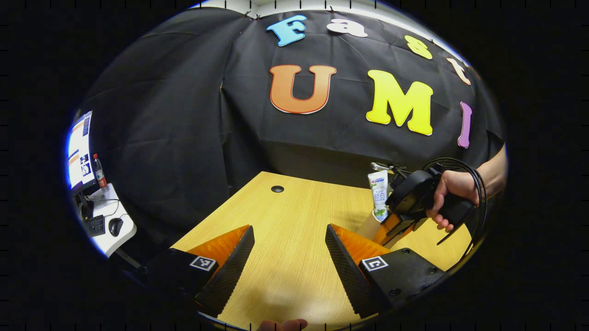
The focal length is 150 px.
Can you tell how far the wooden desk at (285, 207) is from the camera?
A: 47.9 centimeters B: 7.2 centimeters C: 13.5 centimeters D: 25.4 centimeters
A
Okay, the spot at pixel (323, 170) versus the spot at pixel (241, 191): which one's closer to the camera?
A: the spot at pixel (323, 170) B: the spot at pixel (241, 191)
B
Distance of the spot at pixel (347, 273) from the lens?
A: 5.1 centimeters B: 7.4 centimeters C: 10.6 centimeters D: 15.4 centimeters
B
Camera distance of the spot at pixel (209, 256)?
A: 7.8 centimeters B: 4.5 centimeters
A
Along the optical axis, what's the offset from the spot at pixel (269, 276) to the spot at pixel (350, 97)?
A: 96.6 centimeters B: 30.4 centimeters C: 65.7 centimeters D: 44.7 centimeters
B
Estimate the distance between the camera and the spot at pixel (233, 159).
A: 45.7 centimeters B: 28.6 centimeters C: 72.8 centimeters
C
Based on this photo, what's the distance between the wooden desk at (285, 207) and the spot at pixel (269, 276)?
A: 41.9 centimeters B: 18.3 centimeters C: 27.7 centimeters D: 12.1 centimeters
C
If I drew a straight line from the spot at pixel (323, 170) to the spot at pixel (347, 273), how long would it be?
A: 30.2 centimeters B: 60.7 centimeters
B
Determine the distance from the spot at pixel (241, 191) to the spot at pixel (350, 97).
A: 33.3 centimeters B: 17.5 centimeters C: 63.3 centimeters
C
